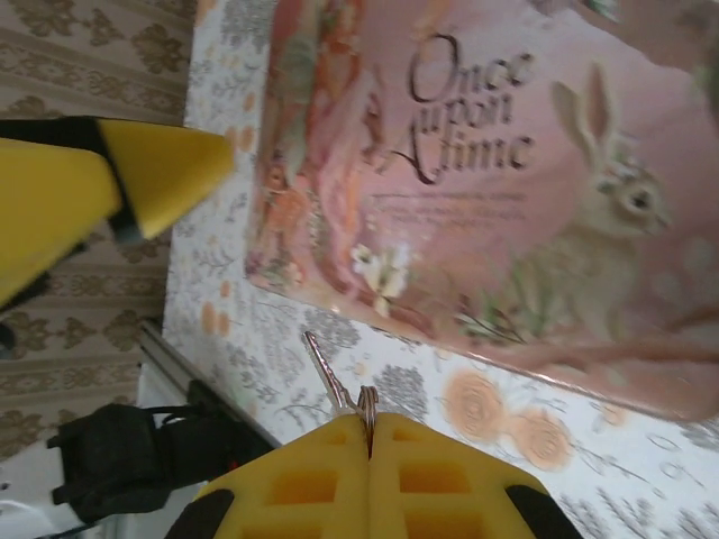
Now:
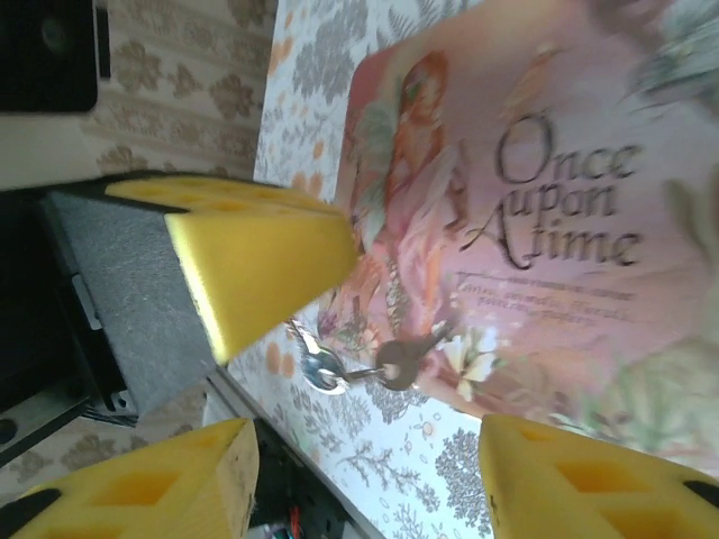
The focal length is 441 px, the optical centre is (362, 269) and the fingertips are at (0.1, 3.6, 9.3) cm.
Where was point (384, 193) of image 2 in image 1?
[305, 125]
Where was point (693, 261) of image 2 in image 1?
[574, 155]
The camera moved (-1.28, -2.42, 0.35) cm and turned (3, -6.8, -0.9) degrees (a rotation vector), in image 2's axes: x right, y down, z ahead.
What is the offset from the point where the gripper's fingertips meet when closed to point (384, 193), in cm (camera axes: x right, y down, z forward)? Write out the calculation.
Same point in image 1: (305, 125)
Lens distortion: small
With the camera's turn undone = (305, 125) rotated by (-3, 6.8, 0.9) degrees = (360, 151)
Shift in y = 151 - 193 = -42 px
Pixels from centre = 151 - 269 = -118 px
Depth = (focal length * move down - pixels from centre * move ahead) / shift = (441 * (-2.42) - (-118) * 0.35) / (-42) = (-1067.22 - (-41.3)) / (-42) = -1025.92 / (-42) = 24.4 cm
Right of the camera = (x - centre x) * depth / focal length = (384 - 362) * 24.4 / 441 = 1.2 cm
Down from the camera = (y - centre y) * depth / focal length = (193 - 269) * 24.4 / 441 = -4.2 cm
From the fingertips = (right, down, depth) - fingertips = (1.2, -4.2, 24.4) - (0.1, 3.6, 9.3) = (1.1, -7.8, 15.1) cm
Is that point where the fingertips would close? no
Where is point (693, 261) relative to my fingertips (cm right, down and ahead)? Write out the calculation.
Same point in image 1: (574, 155)
Lens distortion: small
With the camera's turn undone = (574, 155) rotated by (-3, 6.8, 0.9) degrees = (641, 176)
Shift in y = 176 - 261 = -85 px
Pixels from centre = 176 - 269 = -93 px
Depth = (focal length * move down - pixels from centre * move ahead) / shift = (441 * (-2.42) - (-93) * 0.35) / (-85) = (-1067.22 - (-32.55)) / (-85) = -1034.67 / (-85) = 12.2 cm
Right of the camera = (x - centre x) * depth / focal length = (693 - 362) * 12.2 / 441 = 9.2 cm
Down from the camera = (y - centre y) * depth / focal length = (261 - 269) * 12.2 / 441 = -0.2 cm
From the fingertips = (right, down, depth) - fingertips = (9.2, -0.2, 12.2) - (0.1, 3.6, 9.3) = (9.1, -3.8, 2.9) cm
Is that point where the fingertips would close? no
